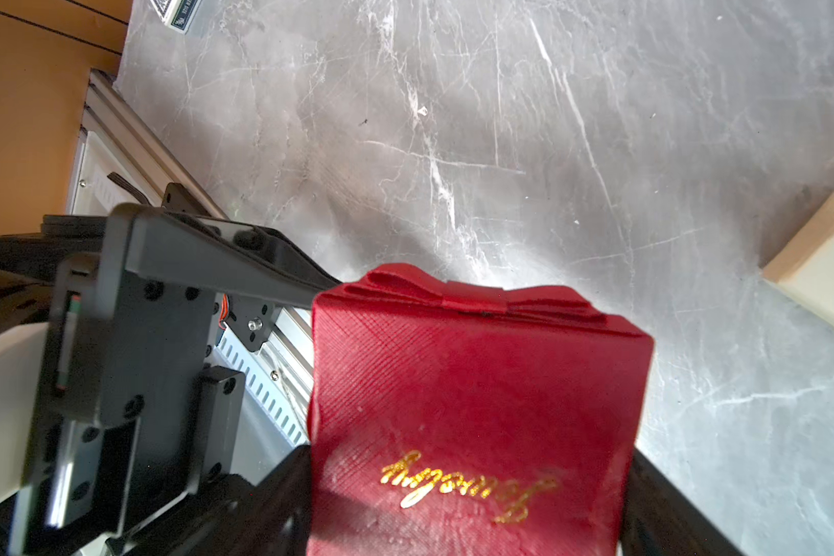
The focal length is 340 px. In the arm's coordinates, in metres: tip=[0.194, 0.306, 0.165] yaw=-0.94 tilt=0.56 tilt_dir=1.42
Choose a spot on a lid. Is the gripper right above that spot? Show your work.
Lid: at (477, 381)
Spot straight below the gripper: (466, 462)
Gap right in the picture ≈ 0.007 m
Gap up in the picture ≈ 0.026 m
Picture right, in the arm's axes = (cos(yaw), sin(yaw)) = (cos(-0.94), sin(-0.94)) = (0.590, -0.808)
Picture up, in the arm's axes = (-sin(yaw), cos(yaw)) = (0.808, 0.590)
Move = gap right × picture right + gap up × picture up = 0.007 × (0.590, -0.808) + 0.026 × (0.808, 0.590) = (0.025, 0.010) m
Goal = tip + move = (0.194, 0.306) + (0.025, 0.010) = (0.219, 0.316) m
Length of the move = √(0.025² + 0.010²) = 0.027 m
Lined up (within 0.02 m)? 0.027 ≥ 0.02, so no
